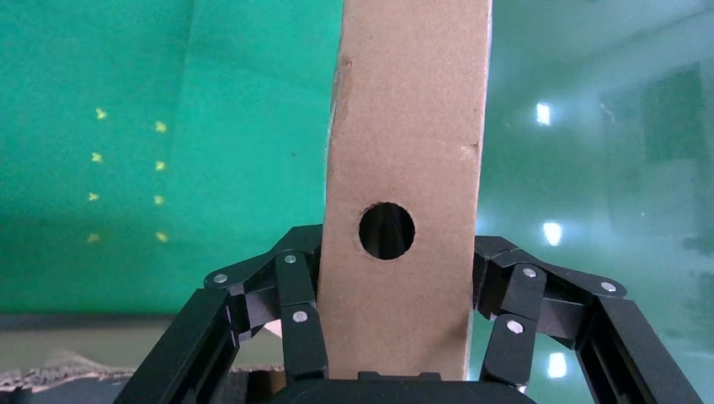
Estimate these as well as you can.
camera depth of the spot at x=78, y=295:
18 inches.
line length the spot at x=78, y=295 to the spot at x=601, y=133:
46 inches.
viewer distance to the spot at x=639, y=208:
37 inches.
the spot at x=178, y=255 observed depth:
20 inches.
